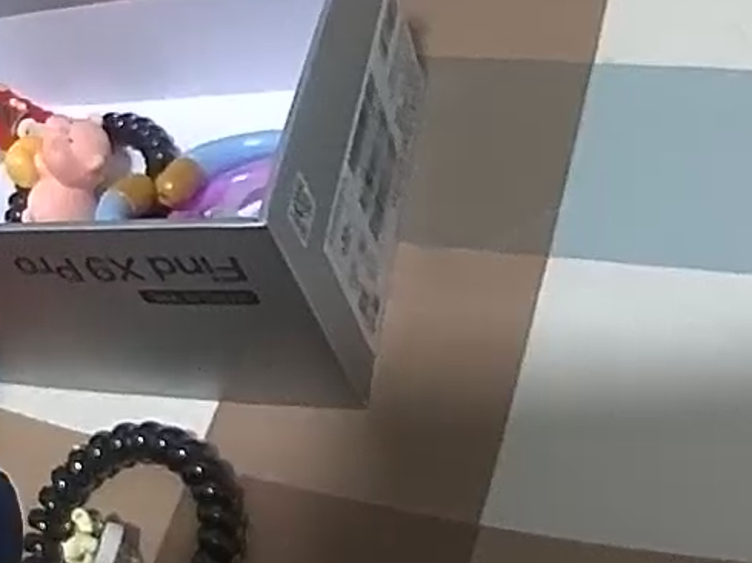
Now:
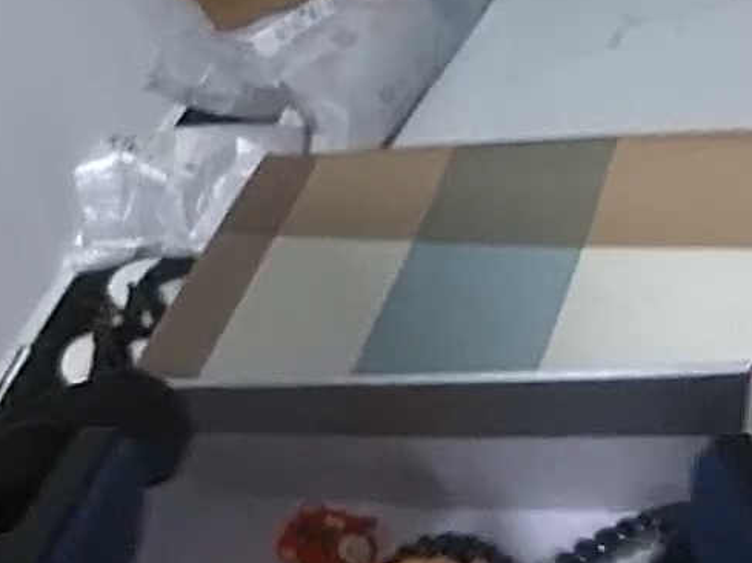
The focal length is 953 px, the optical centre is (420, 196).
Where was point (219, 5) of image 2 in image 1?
out of view
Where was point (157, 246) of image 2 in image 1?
out of view
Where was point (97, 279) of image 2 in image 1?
out of view
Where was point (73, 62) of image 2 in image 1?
out of view
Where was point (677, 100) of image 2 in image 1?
out of view
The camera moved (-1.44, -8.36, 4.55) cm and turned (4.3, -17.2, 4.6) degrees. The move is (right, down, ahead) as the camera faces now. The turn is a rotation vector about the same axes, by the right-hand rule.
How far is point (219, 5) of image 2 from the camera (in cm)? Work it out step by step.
Same point in image 1: out of view, so can't triangulate
Depth ≈ 116.9 cm
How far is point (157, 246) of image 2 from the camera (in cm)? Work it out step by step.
Same point in image 1: out of view, so can't triangulate
Depth ≈ 108.1 cm
